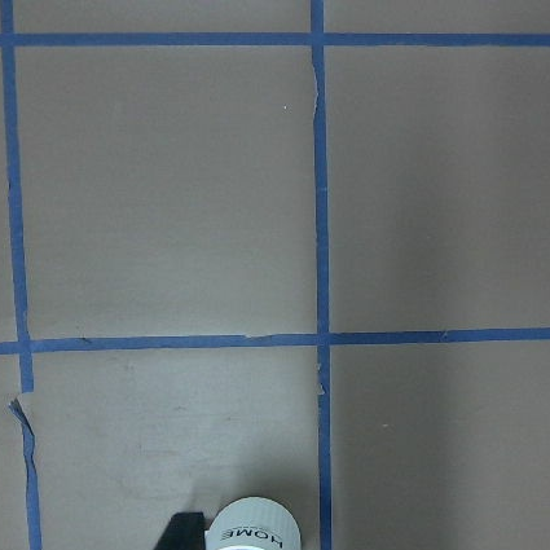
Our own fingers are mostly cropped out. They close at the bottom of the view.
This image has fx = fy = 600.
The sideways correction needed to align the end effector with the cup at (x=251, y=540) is 7 centimeters to the left.
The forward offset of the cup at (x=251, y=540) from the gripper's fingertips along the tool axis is 26 centimeters.
